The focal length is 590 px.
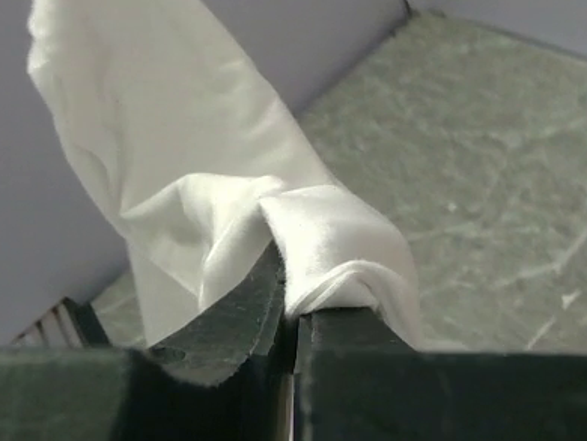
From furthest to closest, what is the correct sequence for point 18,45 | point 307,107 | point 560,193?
1. point 307,107
2. point 18,45
3. point 560,193

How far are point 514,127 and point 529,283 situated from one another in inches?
8.94

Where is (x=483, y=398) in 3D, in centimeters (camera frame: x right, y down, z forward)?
(1.0, 1.0, 3.3)

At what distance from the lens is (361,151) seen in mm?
832

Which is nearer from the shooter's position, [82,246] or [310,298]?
[310,298]

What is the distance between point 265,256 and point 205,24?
21.8 cm

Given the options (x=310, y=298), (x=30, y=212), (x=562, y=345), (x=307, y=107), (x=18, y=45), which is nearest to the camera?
(x=310, y=298)

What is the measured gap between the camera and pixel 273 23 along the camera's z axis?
2.846 ft

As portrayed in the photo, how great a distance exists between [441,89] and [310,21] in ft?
0.764

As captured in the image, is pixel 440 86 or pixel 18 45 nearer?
pixel 18 45

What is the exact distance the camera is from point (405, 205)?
29.20 inches

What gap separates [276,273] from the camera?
4.44 inches

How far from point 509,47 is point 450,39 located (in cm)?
9.9

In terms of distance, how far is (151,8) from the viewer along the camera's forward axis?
301mm

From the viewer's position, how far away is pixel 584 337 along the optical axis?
55.5 cm

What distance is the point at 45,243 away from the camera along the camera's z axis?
849 mm

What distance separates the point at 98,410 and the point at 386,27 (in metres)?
1.031

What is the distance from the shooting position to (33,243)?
839mm

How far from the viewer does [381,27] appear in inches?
38.75

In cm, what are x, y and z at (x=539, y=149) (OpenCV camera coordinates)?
(30.0, -8.6, 70.2)

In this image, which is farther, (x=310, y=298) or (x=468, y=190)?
(x=468, y=190)

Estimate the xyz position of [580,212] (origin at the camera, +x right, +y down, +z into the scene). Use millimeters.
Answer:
(313, -8, 631)

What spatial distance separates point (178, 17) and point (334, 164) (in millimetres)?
548
